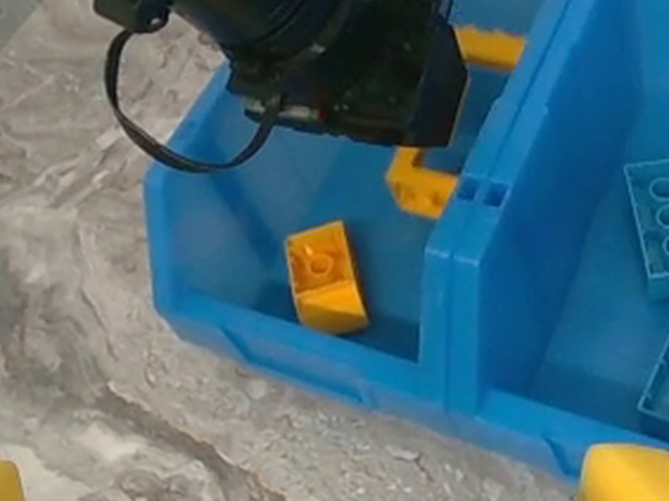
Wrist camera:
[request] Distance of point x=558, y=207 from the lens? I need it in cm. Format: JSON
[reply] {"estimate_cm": 40.6}
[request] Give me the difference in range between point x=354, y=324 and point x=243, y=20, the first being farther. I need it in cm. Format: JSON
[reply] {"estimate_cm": 14.7}
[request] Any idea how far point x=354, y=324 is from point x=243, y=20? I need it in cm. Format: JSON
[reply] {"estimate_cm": 19.0}
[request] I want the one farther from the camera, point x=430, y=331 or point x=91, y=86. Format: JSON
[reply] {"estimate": "point x=91, y=86"}
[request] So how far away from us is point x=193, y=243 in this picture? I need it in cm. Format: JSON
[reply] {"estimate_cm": 43.5}
